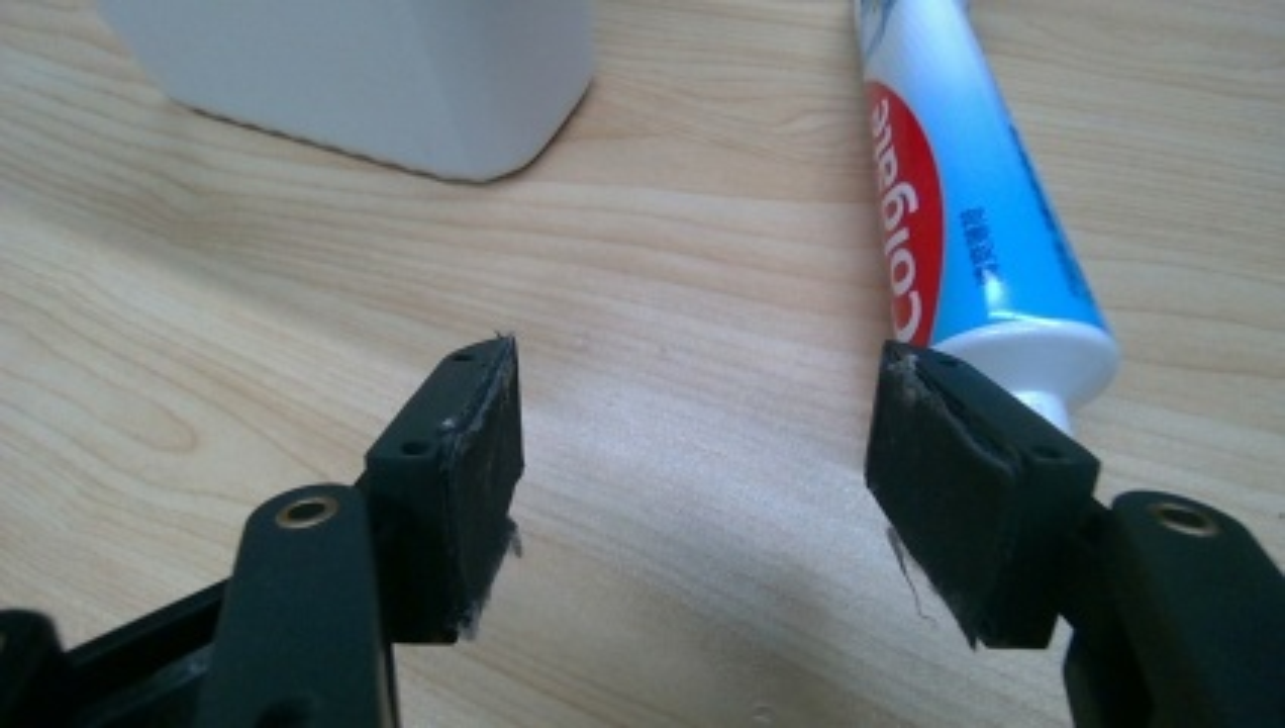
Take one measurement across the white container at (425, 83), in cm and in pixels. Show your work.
Real size ≈ 13.5 cm
Opposite edges: (165, 91), (583, 91)
Size in pixels = 583 - 165 = 418 px
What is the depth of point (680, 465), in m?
0.14
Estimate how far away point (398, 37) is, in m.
0.15
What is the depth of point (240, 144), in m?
0.21
